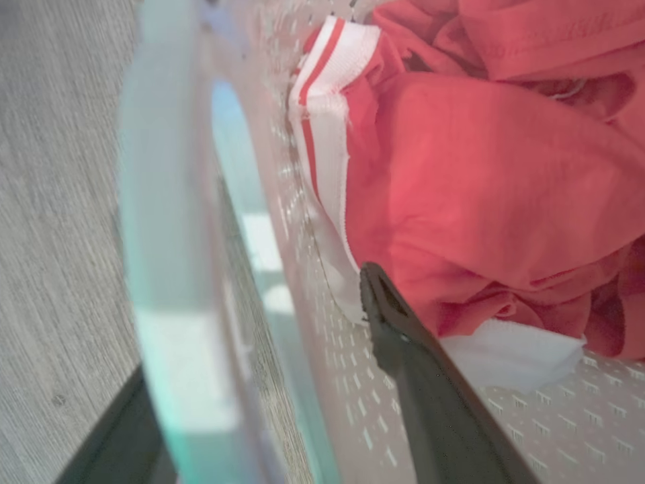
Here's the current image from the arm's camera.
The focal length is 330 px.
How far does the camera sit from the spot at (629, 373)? Looks like 0.159m.
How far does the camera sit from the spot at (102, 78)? Looks like 0.175m.
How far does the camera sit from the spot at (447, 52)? Looks like 0.131m.
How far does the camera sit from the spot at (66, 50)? Looks like 0.170m.
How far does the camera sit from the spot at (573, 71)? Looks like 0.124m.
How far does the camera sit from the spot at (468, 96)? Looks like 0.128m.
